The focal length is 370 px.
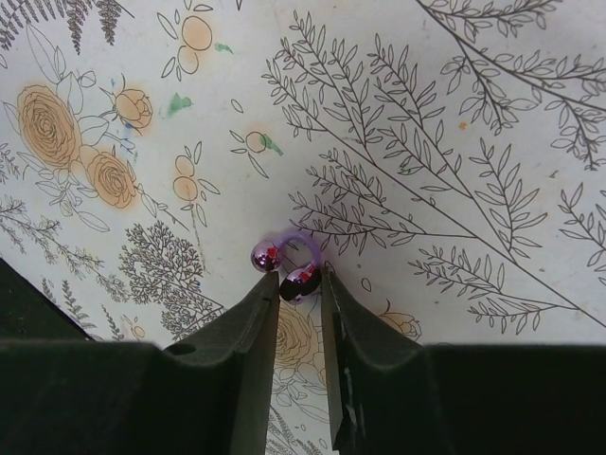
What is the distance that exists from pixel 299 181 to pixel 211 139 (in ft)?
0.130

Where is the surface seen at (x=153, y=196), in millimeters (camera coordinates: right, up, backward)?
(-68, 16, -169)

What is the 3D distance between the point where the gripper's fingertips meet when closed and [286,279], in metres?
0.005

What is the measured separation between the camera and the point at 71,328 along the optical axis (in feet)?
0.788

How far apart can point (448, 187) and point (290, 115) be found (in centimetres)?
5.9

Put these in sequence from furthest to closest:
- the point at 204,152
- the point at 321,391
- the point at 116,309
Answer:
the point at 116,309 → the point at 321,391 → the point at 204,152

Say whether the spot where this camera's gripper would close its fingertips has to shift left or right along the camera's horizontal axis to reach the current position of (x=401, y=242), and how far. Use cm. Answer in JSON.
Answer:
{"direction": "right", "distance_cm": 3.7}

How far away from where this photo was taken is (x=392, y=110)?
0.388ft

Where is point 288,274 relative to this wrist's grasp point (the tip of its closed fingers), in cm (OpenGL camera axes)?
(-0.5, 0.1, -0.9)

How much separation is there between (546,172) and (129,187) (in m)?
0.166

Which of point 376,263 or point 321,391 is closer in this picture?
point 376,263

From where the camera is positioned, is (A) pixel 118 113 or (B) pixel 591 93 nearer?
(B) pixel 591 93

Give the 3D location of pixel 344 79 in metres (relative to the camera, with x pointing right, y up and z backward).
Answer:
(0.013, 0.049, -0.120)

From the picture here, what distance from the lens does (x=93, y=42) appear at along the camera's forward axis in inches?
5.88

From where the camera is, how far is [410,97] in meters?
0.115

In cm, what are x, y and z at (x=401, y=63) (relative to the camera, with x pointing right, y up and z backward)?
(3.0, 5.1, -11.2)

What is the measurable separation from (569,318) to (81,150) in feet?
0.695

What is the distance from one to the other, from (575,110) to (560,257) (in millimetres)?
45

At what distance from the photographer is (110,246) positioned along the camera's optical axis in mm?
194

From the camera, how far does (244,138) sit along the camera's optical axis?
0.464ft

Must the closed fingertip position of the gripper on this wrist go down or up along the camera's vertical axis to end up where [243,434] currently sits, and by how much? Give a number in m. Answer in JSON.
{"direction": "down", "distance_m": 0.020}

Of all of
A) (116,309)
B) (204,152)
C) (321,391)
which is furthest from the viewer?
(116,309)

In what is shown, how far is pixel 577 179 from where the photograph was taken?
0.351 feet

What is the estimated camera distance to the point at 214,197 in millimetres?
157

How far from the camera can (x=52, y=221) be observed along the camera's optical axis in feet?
0.667

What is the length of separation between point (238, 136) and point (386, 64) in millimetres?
60

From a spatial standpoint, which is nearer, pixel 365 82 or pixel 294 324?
pixel 365 82
